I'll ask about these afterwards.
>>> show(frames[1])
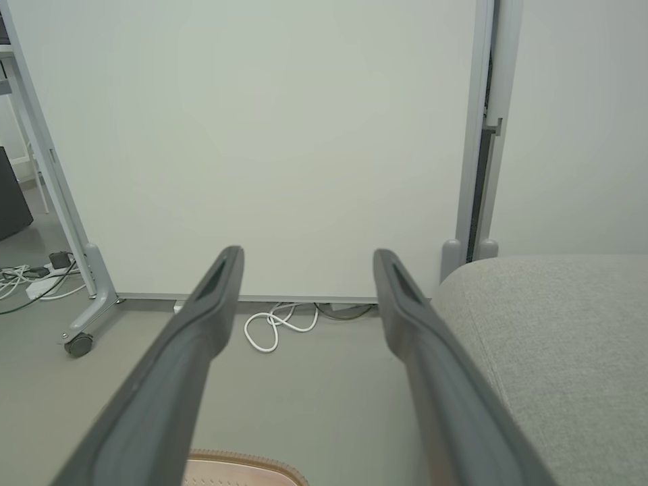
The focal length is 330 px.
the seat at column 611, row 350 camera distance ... 0.279 m.
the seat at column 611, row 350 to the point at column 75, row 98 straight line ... 1.014 m.
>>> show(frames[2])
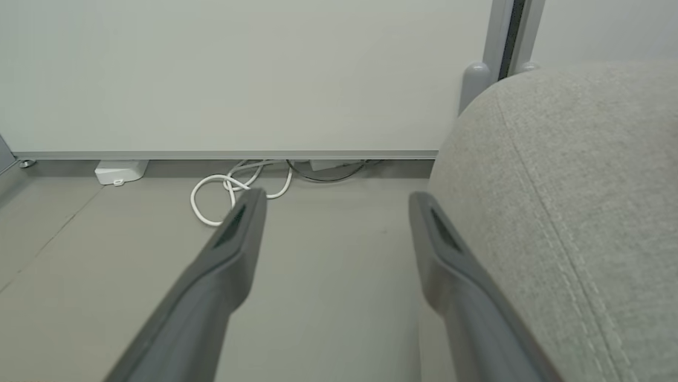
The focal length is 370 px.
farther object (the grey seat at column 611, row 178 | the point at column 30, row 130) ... The point at column 30, row 130.
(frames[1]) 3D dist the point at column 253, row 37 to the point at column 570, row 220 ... 0.753 m.
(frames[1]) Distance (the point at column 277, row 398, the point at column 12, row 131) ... 3.005 m.
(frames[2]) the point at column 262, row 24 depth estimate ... 0.550 m.
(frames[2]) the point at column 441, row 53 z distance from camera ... 0.555 m.
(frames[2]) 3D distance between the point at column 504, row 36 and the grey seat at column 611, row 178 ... 0.451 m.
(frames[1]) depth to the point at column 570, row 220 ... 0.708 m.
